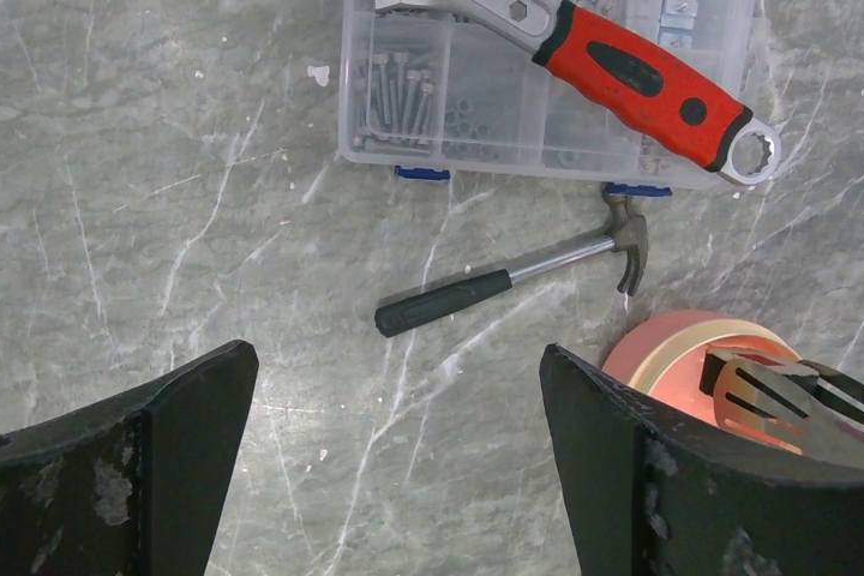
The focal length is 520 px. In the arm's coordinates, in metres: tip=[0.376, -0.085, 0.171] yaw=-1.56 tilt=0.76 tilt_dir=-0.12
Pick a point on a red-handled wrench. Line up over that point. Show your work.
Red-handled wrench: at (622, 71)
Spot straight below the gripper: (373, 285)
Error right in the image: about 0.111 m
Error up in the image: about 0.108 m
Image right, in the arm's axes = (cos(yaw), sin(yaw)) = (cos(-1.56), sin(-1.56)) = (0.011, -1.000)
Image up, in the arm's axes = (-sin(yaw), cos(yaw)) = (1.000, 0.011)
Move = error right * image right + error up * image up = 0.111 * (0.011, -1.000) + 0.108 * (1.000, 0.011) = (0.109, -0.110) m
Goal = tip + move = (0.376, -0.085) + (0.109, -0.110) = (0.485, -0.195) m
Distance to move = sqrt(0.109^2 + (-0.110)^2) = 0.155 m
Lined up already (within 0.02 m)? 0.155 >= 0.02, so no
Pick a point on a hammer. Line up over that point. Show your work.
Hammer: at (406, 315)
Spot straight below the gripper: (373, 285)
Error right in the image: about 0.019 m
Error up in the image: about -0.015 m
Image right, in the arm's axes = (cos(yaw), sin(yaw)) = (cos(-1.56), sin(-1.56)) = (0.011, -1.000)
Image up, in the arm's axes = (-sin(yaw), cos(yaw)) = (1.000, 0.011)
Move = error right * image right + error up * image up = 0.019 * (0.011, -1.000) + (-0.015) * (1.000, 0.011) = (-0.015, -0.019) m
Goal = tip + move = (0.376, -0.085) + (-0.015, -0.019) = (0.361, -0.104) m
Distance to move = sqrt((-0.015)^2 + (-0.019)^2) = 0.024 m
Lined up already (within 0.02 m)? 0.024 >= 0.02, so no
